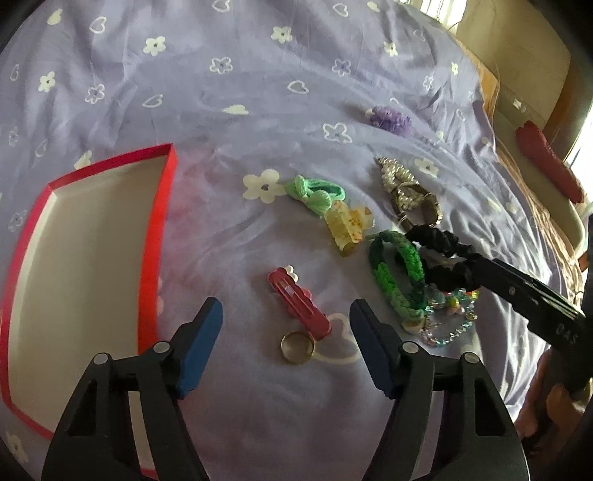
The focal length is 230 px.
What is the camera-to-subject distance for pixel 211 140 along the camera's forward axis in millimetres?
242

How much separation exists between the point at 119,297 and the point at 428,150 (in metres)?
0.47

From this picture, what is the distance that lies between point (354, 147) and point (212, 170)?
0.18 meters

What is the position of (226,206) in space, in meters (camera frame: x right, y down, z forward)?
(-0.054, -0.034, 0.200)

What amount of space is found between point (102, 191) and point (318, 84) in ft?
1.29

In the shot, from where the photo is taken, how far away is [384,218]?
215 millimetres

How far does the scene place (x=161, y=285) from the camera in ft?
0.50

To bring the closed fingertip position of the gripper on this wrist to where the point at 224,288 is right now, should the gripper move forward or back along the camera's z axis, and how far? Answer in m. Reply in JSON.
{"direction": "forward", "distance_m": 0.029}

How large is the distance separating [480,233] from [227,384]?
33.1cm

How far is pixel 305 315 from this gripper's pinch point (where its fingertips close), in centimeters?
2.7

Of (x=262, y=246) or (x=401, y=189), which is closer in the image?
(x=262, y=246)

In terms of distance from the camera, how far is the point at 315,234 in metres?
0.19

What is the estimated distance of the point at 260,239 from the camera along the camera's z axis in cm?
18.5

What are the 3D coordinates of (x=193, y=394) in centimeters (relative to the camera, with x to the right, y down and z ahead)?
(-5.8, 9.5, 11.3)

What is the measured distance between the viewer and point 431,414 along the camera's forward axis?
107 millimetres

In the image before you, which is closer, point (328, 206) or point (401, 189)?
point (328, 206)

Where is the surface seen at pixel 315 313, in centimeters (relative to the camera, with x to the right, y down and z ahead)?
(2.0, 4.7, 14.9)

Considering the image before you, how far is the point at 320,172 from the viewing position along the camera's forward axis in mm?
230

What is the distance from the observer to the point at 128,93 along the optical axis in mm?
262

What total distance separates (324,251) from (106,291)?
0.19 meters

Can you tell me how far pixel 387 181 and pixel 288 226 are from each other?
0.435ft

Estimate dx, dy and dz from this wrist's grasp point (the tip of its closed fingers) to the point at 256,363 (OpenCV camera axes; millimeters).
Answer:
(-18, 42, 1)

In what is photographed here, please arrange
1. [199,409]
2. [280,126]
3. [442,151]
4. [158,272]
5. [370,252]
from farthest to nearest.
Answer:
[442,151] > [280,126] > [370,252] > [158,272] > [199,409]

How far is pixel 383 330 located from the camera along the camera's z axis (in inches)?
3.32

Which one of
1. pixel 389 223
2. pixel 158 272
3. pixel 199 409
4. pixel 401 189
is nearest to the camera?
pixel 199 409

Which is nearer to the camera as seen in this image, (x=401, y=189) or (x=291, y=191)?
(x=291, y=191)

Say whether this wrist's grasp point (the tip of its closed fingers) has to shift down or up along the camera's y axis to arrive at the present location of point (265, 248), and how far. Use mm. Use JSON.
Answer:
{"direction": "up", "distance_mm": 31}
